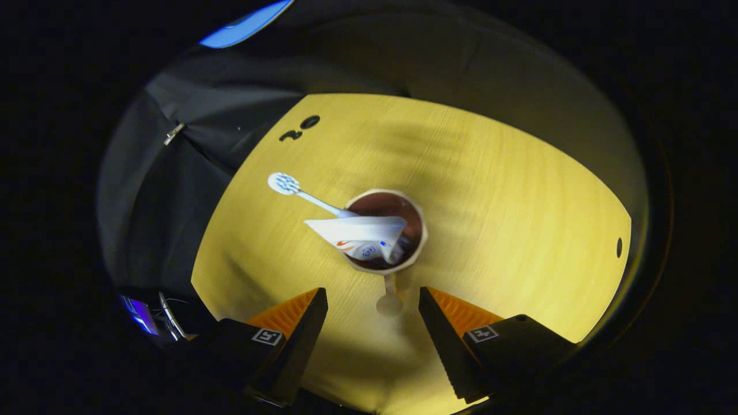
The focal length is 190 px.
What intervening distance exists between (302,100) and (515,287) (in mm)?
702

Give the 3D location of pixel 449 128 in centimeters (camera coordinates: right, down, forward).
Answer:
(14.3, -17.0, 27.8)

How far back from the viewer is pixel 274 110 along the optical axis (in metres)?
0.477

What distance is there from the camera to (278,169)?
0.353 metres

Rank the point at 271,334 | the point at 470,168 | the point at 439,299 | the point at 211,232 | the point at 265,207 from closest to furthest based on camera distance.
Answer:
the point at 271,334 → the point at 439,299 → the point at 470,168 → the point at 265,207 → the point at 211,232

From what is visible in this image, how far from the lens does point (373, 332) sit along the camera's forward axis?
0.208 meters

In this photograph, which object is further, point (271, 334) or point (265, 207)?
point (265, 207)

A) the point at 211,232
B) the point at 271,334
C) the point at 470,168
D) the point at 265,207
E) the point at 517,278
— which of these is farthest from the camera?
the point at 211,232

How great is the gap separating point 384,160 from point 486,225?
19.1cm

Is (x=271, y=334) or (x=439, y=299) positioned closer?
(x=271, y=334)

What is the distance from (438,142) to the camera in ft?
0.901

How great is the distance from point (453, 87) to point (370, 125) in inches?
7.18

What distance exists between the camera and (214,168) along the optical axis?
1.844ft

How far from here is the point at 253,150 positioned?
0.414m

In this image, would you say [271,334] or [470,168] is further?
[470,168]

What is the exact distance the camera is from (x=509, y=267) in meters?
0.188

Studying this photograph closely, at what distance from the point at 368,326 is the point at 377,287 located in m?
0.069

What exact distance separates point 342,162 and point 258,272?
287mm

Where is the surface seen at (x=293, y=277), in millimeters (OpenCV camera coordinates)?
(-125, 120, 268)

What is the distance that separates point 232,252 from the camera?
1.087 ft

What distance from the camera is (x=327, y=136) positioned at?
1.138 feet

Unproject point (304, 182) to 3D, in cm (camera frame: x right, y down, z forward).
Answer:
(-11.8, -6.2, 31.9)

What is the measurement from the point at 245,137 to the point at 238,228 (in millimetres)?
485
